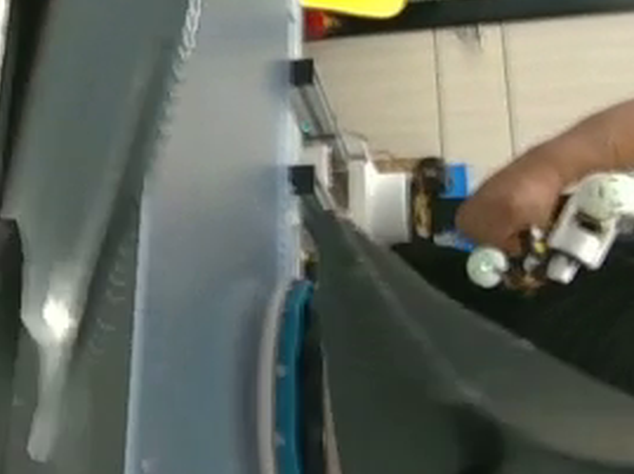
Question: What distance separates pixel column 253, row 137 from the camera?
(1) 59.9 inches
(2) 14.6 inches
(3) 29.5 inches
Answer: (3) 29.5 inches

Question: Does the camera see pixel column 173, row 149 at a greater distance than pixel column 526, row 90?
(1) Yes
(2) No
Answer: (2) No

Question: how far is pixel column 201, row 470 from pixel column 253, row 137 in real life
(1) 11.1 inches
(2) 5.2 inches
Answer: (1) 11.1 inches

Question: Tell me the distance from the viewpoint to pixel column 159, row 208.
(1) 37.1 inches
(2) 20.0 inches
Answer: (2) 20.0 inches

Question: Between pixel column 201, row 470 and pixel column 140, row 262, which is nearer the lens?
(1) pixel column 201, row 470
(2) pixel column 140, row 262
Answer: (2) pixel column 140, row 262

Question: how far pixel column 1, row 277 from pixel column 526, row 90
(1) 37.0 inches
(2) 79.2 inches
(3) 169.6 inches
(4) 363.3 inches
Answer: (3) 169.6 inches

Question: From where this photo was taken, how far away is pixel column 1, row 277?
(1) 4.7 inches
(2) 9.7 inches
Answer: (1) 4.7 inches

